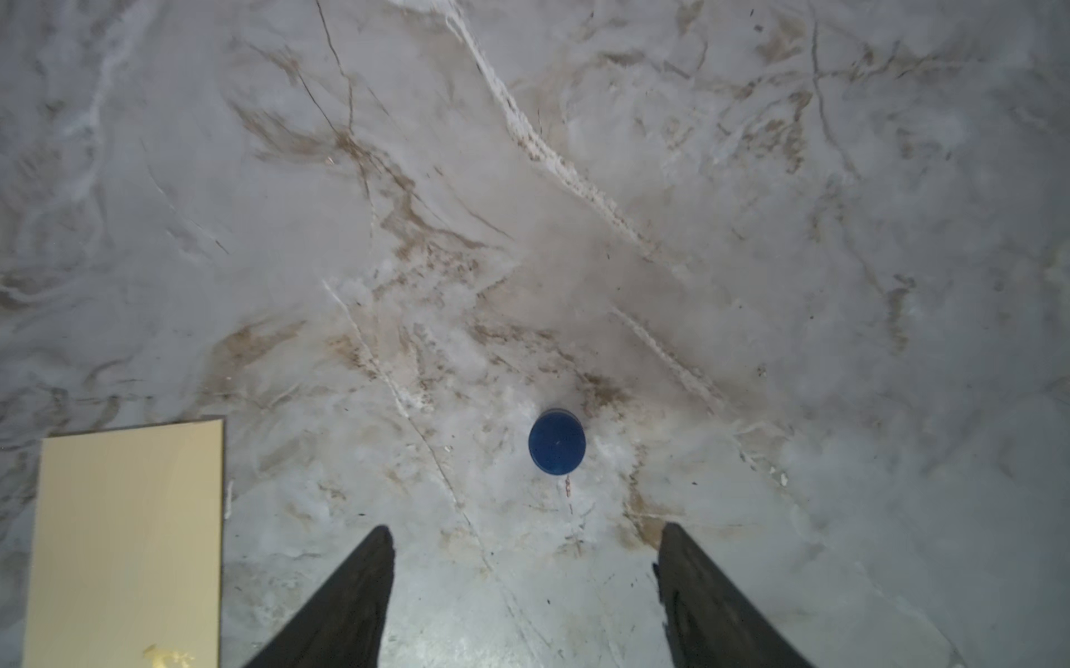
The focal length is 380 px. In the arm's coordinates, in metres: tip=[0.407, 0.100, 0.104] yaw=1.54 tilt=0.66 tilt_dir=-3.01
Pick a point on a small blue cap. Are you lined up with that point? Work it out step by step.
Small blue cap: at (555, 439)
Spot straight below the gripper: (545, 477)
Error right in the image ≈ 0.006 m
Error up in the image ≈ 0.018 m
Image right, in the arm's axes = (cos(yaw), sin(yaw)) = (cos(1.54), sin(1.54)) = (0.031, 1.000)
Image up, in the arm's axes = (-sin(yaw), cos(yaw)) = (-1.000, 0.031)
Move = error right × image right + error up × image up = 0.006 × (0.031, 1.000) + 0.018 × (-1.000, 0.031) = (-0.018, 0.007) m
Goal = tip + move = (0.407, 0.100) + (-0.018, 0.007) = (0.389, 0.107) m
Length of the move = √((-0.018)² + 0.007²) = 0.019 m
Lined up (within 0.02 m)? 0.019 < 0.02, so yes
